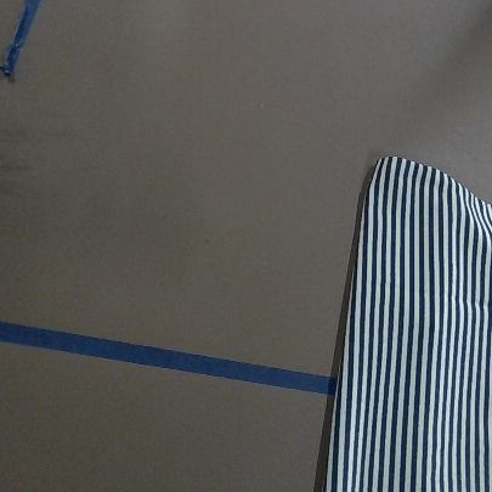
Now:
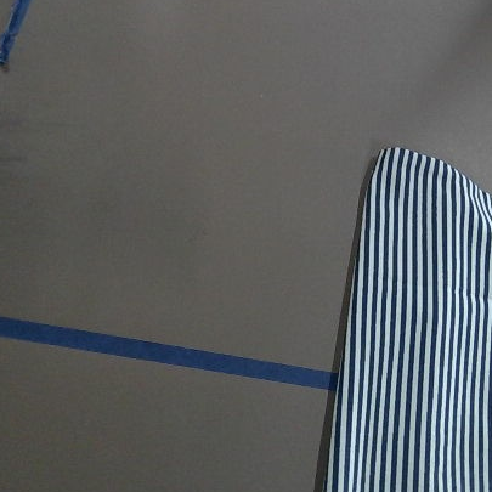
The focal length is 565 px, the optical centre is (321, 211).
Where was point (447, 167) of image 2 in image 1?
[443, 175]
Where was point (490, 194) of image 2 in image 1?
[485, 202]
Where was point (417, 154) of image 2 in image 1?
[414, 163]
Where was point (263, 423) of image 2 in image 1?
[263, 427]
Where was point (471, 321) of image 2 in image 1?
[467, 326]
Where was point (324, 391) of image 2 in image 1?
[324, 396]
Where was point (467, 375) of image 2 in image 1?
[463, 380]
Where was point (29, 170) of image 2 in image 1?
[35, 179]
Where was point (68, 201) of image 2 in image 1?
[73, 209]
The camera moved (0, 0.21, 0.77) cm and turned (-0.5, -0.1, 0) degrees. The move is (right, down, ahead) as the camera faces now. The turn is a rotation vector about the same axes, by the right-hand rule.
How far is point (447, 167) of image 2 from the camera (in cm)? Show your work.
Same point in image 1: (443, 175)
Lens distortion: small
Without the rotation = (443, 175) rotated by (0.5, 0.1, 0) degrees = (444, 170)
Disparity in x = 444 - 447 = -3 px, too small to triangulate
Depth: about 38.6 cm
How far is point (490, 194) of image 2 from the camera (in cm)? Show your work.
Same point in image 1: (485, 202)
Lens distortion: small
Without the rotation = (485, 202) rotated by (0.5, 0.1, 0) degrees = (486, 197)
Disparity in x = 486 - 490 = -4 px, too small to triangulate
Depth: about 39.6 cm
